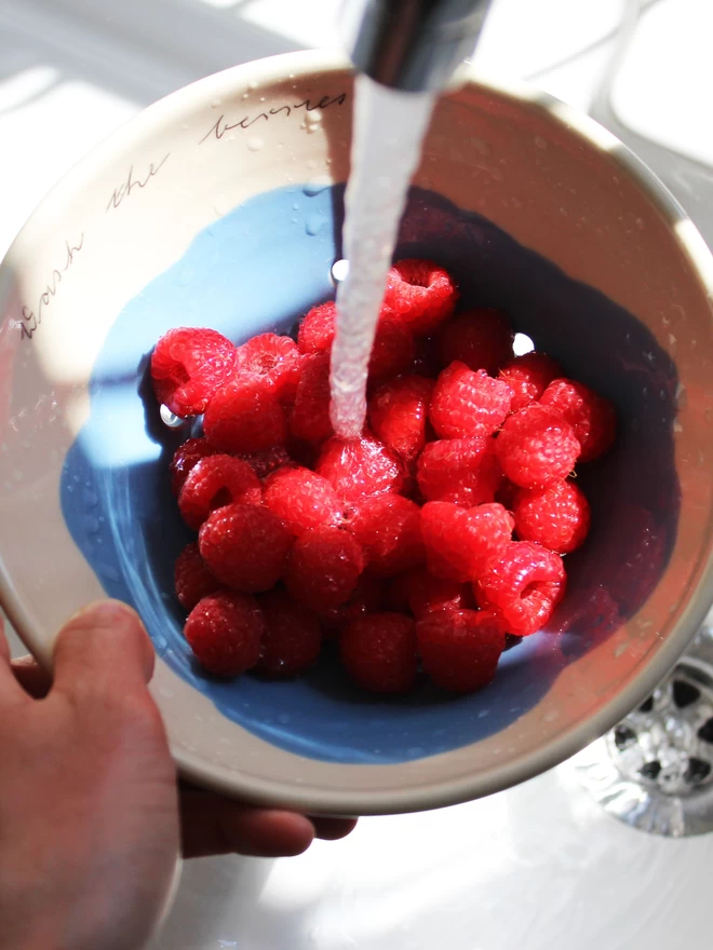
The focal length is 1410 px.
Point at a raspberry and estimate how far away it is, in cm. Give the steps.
Position in the image: (523, 586)
Edge pixels: (508, 632), (543, 547)
Size in pixels = sqrt((543 - 508)**2 + (632 - 547)**2) = 92 px
Physical size ~ 2.3 cm
Depth = focal length * physical size / size in pixels = 1410 * 2.3 / 92 = 35.2 cm
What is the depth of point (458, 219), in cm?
38.9
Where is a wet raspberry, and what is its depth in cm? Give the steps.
Position in the image: (244, 546)
Edge pixels: (206, 520), (281, 572)
Size in pixels = sqrt((281 - 206)**2 + (572 - 520)**2) = 91 px
Physical size ~ 2.3 cm
Depth = focal length * physical size / size in pixels = 1410 * 2.3 / 91 = 35.6 cm
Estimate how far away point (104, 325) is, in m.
0.361
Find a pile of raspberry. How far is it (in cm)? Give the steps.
Position in the image: (378, 496)
Edge pixels: (177, 560), (611, 440)
Size in pixels = sqrt((611 - 177)**2 + (560 - 440)**2) = 450 px
Physical size ~ 11.8 cm
Depth = focal length * physical size / size in pixels = 1410 * 11.8 / 450 = 37.0 cm
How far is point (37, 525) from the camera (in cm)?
32.9
